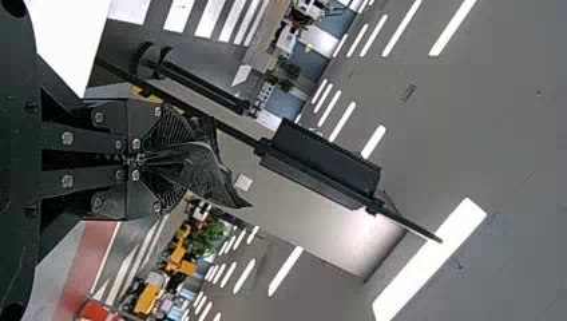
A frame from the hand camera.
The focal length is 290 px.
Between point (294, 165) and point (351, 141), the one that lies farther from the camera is point (351, 141).
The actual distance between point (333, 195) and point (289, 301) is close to 10.3ft.
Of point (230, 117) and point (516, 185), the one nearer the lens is point (516, 185).
